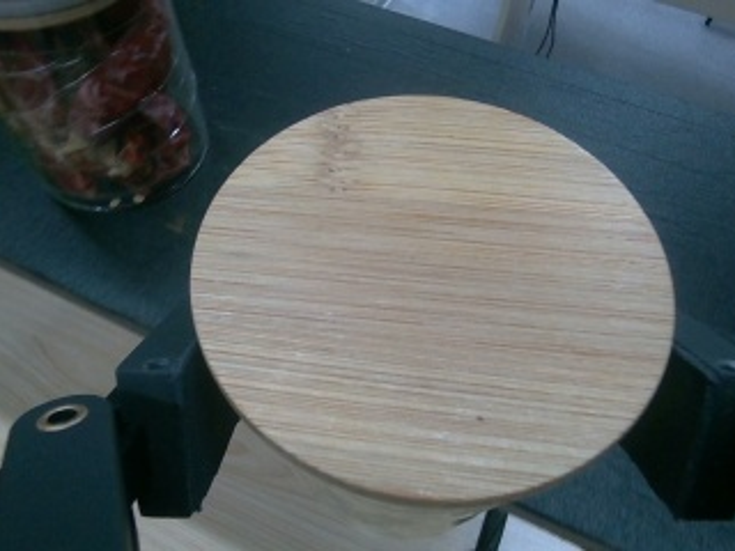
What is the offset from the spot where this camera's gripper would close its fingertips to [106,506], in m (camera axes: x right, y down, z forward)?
(-0.037, 0.015, -0.061)

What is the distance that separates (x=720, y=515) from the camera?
7.2cm

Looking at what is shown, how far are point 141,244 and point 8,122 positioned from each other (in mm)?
51

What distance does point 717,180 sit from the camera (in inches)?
7.77

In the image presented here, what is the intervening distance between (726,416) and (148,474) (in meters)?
0.081

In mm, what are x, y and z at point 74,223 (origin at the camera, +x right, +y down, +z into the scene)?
(-101, -18, 173)

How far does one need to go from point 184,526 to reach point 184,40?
0.917 ft

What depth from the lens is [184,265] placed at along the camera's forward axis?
0.166 meters

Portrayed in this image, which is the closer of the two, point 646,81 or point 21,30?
point 21,30

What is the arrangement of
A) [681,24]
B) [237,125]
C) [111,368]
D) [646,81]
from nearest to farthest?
1. [237,125]
2. [111,368]
3. [646,81]
4. [681,24]

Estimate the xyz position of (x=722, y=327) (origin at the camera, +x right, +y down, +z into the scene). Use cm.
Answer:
(11.7, 1.7, 16.2)

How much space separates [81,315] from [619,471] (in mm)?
378

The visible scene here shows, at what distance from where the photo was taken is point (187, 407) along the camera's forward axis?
7.0 centimetres

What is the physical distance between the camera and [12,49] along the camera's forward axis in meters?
0.127

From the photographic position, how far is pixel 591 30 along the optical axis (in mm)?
1682

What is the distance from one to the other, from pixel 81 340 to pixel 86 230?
0.783ft

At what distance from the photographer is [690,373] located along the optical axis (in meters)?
0.071

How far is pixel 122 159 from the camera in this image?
162 mm

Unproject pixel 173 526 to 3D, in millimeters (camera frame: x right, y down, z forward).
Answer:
(-121, 157, 311)

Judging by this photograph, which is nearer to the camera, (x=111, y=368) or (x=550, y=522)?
(x=550, y=522)

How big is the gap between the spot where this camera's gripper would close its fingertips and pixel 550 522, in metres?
0.071

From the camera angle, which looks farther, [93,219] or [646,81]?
[646,81]

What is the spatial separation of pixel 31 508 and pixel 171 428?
2.0 centimetres

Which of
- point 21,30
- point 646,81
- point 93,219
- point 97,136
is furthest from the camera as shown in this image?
point 646,81

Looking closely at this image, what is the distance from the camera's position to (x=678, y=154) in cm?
20.4

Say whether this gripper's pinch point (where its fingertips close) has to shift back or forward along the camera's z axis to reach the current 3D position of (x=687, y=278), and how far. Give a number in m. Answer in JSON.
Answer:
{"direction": "forward", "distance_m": 0.059}

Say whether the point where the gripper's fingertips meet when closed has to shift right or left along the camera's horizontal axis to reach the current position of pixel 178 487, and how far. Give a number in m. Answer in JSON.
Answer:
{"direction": "left", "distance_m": 0.037}
